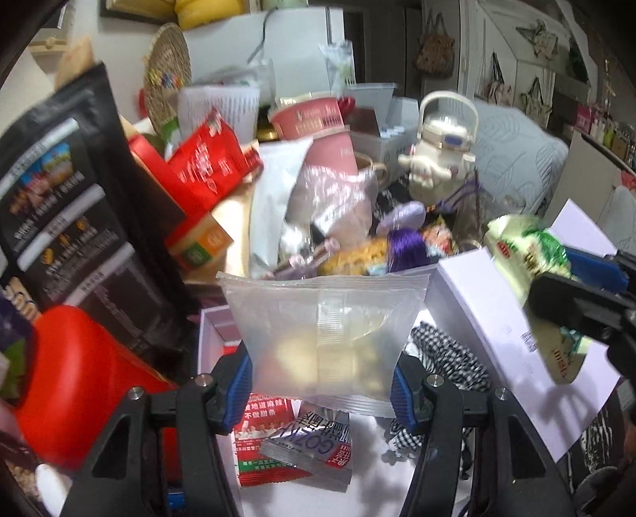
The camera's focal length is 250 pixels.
Q: Which lies at a shorter distance from the camera: pixel (248, 217) or pixel (117, 218)?
A: Pixel (117, 218)
Q: Pixel (147, 366) and pixel (262, 321): distance? (in cm)
A: 11.4 cm
Q: Guess how far pixel (147, 366) is from the lens. (in cm)
A: 13.0 cm
Q: Estimate the distance between the camera and pixel (485, 161). (in cm)
A: 45.2 cm
Q: From where the camera is, is pixel (159, 94) the more distant one compared to pixel (262, 321)?
A: Yep
Q: So how far away from us is pixel (442, 243) in this picture? (in cm)
A: 25.7 cm
Q: Based on this photo, what's the distance between pixel (248, 217) and pixel (159, 94)? (in cm)
A: 31.0 cm
